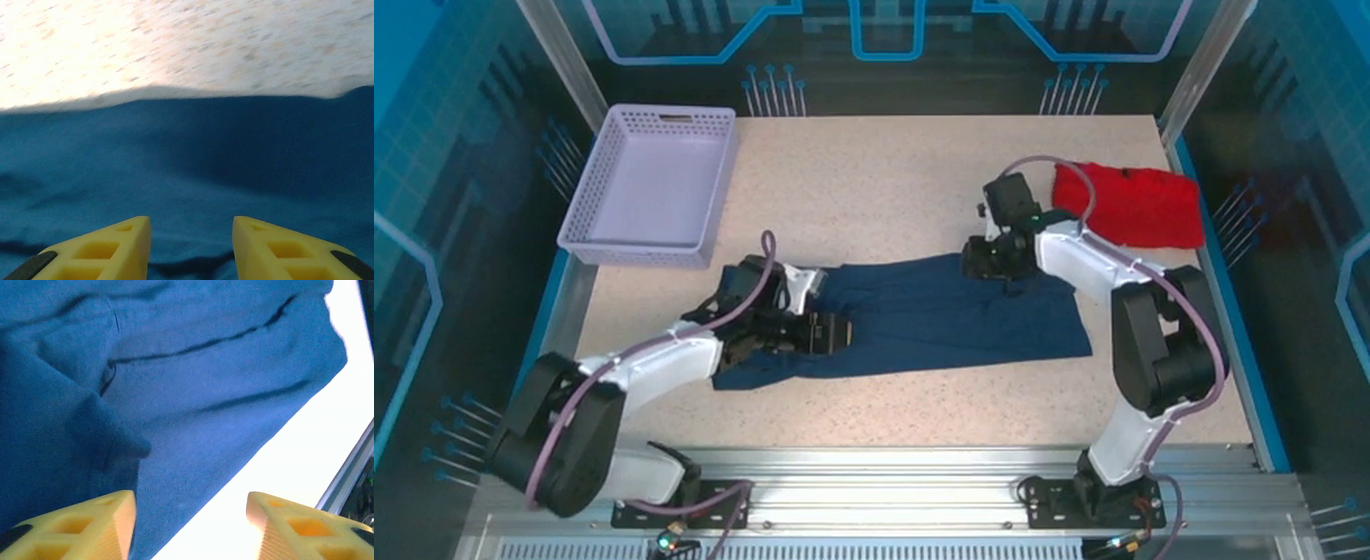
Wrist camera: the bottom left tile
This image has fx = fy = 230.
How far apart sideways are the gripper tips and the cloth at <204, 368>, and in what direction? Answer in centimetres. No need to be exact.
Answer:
1 centimetre right, approximately.
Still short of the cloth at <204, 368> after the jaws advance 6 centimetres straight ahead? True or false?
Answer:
true
